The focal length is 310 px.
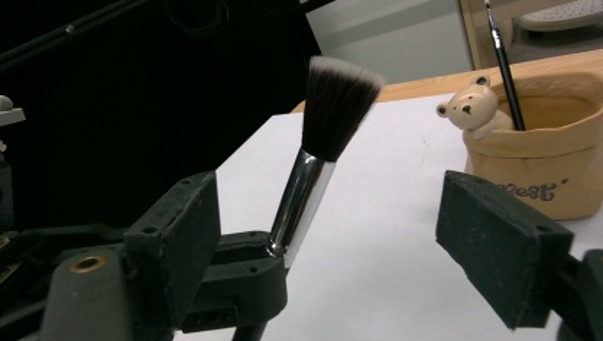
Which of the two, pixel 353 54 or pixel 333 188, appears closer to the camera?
pixel 333 188

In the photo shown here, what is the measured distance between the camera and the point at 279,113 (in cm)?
167.3

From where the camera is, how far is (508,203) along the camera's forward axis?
0.071 m

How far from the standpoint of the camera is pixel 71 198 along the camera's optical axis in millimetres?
1069

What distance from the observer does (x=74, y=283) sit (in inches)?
2.23

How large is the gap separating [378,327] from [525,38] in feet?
6.514

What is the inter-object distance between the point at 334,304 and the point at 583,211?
0.173 meters

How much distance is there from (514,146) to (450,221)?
13.2 cm

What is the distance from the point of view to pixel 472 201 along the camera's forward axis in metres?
0.076

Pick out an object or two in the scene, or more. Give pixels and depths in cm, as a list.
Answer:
- thin dark brush (503, 62): 21.5 cm
- cup (538, 149): 17.7 cm

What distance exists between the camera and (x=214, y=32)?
1408 mm

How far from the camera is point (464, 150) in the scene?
301 mm

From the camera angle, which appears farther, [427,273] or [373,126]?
[373,126]

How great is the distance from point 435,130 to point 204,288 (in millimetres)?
316

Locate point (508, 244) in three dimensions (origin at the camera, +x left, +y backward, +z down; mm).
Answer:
(-43, -64, 15)

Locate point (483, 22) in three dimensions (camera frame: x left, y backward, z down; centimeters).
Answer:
(-71.6, -122.6, -58.3)

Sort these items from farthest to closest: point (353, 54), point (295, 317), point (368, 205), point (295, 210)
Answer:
1. point (353, 54)
2. point (368, 205)
3. point (295, 317)
4. point (295, 210)

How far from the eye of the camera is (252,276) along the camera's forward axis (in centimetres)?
10.7
